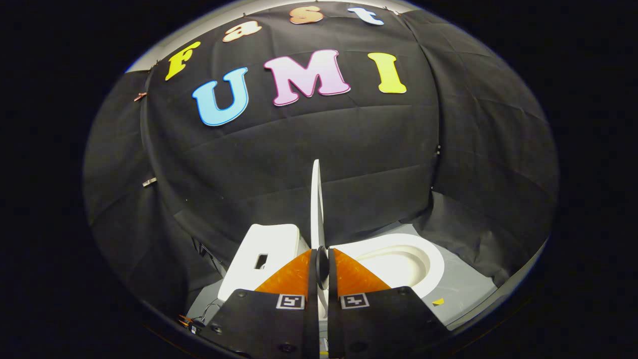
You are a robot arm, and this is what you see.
Question: Please report the distance between the lens and the spot at pixel (295, 163).
Answer: Approx. 81.2 centimeters

Question: what is distance of the tank seen at (266, 250) to the camera
Answer: Approx. 44.7 centimeters

Question: What's the distance from my viewpoint to the bowl seen at (399, 262)?
Answer: Approx. 54.0 centimeters

Question: In this image, is the spot at pixel (258, 149) over 50 centimeters away from the camera?
Answer: Yes

Question: Please give distance of the bowl seen at (399, 262) from the spot at pixel (220, 197).
Answer: Approx. 104.1 centimeters

Question: What depth does the camera see the spot at pixel (379, 186) at?
Answer: Approx. 92.4 centimeters

Question: What is the distance between the camera and the spot at pixel (220, 197)?
Answer: Approx. 86.3 centimeters

Question: Give me the depth of the spot at pixel (302, 164).
Answer: Approx. 81.9 centimeters

